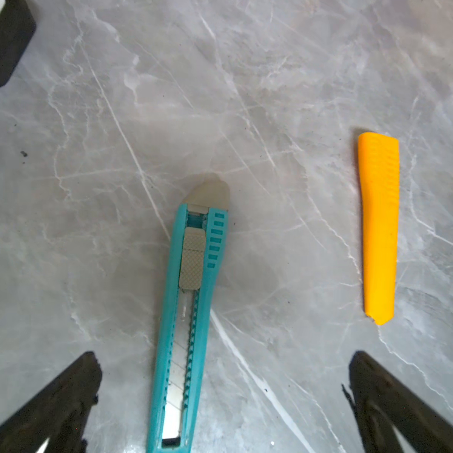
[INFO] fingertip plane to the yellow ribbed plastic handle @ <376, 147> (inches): 6
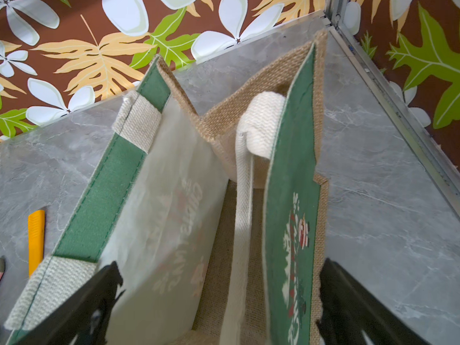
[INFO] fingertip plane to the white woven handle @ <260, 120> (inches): 2
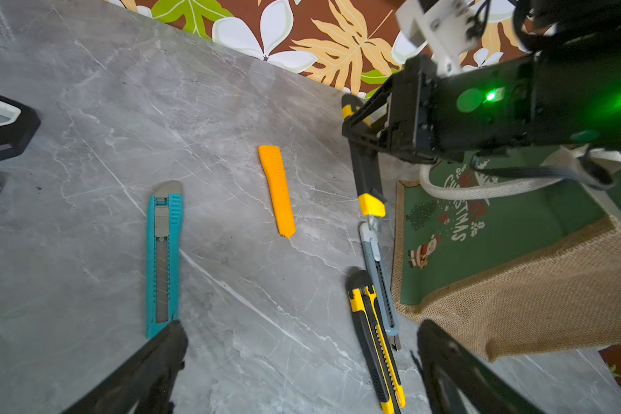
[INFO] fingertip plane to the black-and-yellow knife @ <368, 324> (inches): 5
